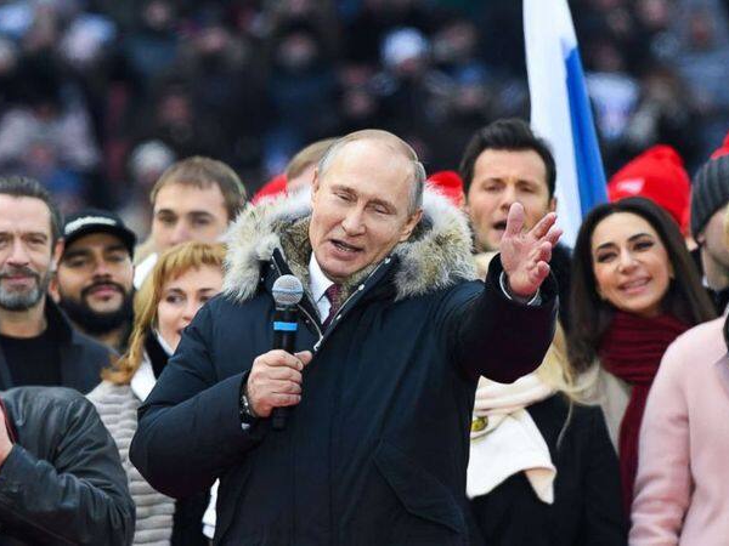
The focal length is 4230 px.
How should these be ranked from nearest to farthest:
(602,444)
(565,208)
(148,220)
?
(602,444)
(565,208)
(148,220)

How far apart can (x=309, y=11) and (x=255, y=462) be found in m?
24.4

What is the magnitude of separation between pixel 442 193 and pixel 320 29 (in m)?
23.2

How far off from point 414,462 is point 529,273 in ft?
2.21

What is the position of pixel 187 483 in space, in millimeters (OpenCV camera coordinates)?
(-454, 541, 10874)

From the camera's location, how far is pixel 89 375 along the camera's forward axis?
49.4 feet

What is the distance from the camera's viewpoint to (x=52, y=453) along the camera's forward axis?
12397 millimetres

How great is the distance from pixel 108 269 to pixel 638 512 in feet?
13.1

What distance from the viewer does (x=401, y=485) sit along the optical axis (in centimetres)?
1063

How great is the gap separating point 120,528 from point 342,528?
1.73 m

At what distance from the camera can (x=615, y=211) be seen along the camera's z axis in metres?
14.9

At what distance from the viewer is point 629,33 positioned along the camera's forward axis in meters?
35.0

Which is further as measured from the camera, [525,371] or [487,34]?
[487,34]

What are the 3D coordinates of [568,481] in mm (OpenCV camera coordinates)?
(650, 665, 13525)

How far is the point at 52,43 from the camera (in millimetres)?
35027

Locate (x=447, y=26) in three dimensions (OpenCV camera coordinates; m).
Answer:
(0.70, -2.07, 35.50)

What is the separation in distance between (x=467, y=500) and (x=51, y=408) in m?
1.26

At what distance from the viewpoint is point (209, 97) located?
33.2m

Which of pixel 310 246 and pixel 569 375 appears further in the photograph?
pixel 569 375

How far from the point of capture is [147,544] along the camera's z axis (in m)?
13.5

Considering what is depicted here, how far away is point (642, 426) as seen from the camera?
44.6ft

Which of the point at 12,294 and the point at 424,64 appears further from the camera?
the point at 424,64

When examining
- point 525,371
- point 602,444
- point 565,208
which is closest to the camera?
point 525,371
